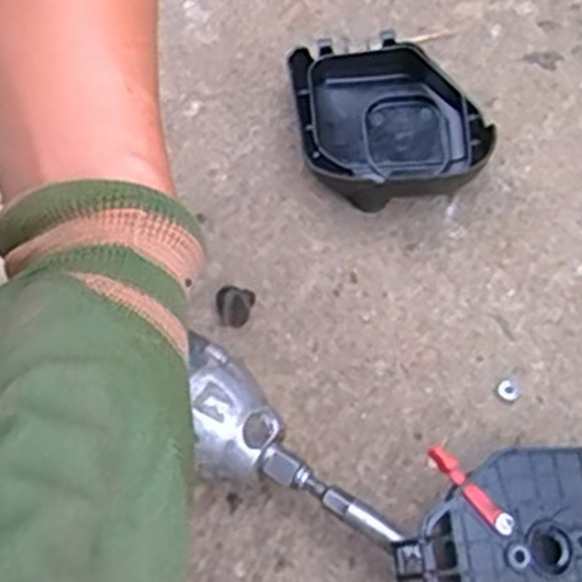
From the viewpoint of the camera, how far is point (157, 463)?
20.8 cm

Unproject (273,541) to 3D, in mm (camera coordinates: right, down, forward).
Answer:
(-8, 117, 435)

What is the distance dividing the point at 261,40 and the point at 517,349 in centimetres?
27.0

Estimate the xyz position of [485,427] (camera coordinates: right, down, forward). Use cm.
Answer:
(9.9, 6.8, 45.4)

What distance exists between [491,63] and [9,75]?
37.7cm

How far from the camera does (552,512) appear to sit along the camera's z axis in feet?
1.316

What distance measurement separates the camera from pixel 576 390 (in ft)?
1.501

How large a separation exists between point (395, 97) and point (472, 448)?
0.729ft

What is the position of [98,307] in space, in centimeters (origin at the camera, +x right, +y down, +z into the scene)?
(-4.6, 0.3, 21.2)

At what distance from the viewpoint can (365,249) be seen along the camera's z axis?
0.504 meters

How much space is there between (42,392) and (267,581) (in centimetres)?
27.2

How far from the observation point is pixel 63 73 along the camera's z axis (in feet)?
0.853

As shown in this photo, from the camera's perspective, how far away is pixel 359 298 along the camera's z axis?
19.32 inches

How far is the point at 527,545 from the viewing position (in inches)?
15.56

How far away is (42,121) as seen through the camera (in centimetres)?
25.7

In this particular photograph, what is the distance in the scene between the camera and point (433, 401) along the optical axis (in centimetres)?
46.2

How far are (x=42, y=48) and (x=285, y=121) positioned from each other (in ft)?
0.968
